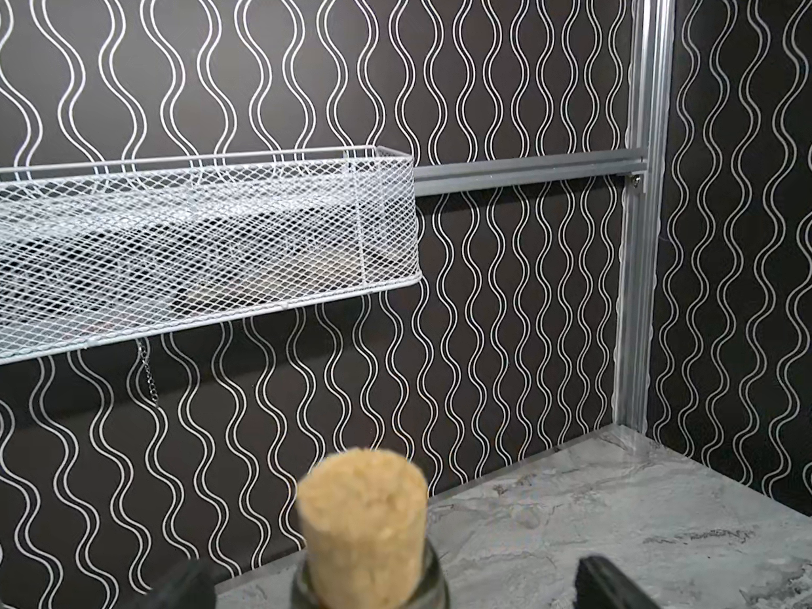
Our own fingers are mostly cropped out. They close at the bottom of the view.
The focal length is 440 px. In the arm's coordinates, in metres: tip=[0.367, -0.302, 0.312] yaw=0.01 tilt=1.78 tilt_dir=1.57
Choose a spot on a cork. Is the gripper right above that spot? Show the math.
Cork: pixel (362, 509)
Spot straight below the gripper: below the image
Error right in the image ≈ -0.003 m
Error up in the image ≈ -0.019 m, after correcting for the viewing angle (in raw pixels, the point is above the landing spot)
Image right, in the arm's axes = (cos(yaw), sin(yaw)) = (cos(0.01), sin(0.01)) = (1.000, 0.010)
Image up, in the arm's axes = (-sin(yaw), cos(yaw)) = (-0.010, 1.000)
Move = error right · image right + error up · image up = -0.003 · (1.000, 0.010) + (-0.019) · (-0.010, 1.000) = (-0.003, -0.019) m
New position = tip + move = (0.367, -0.302) + (-0.003, -0.019) = (0.364, -0.321) m
Distance to move = √((-0.003)² + (-0.019)²) = 0.019 m
Lined up (within 0.02 m)? 0.019 < 0.02, so yes
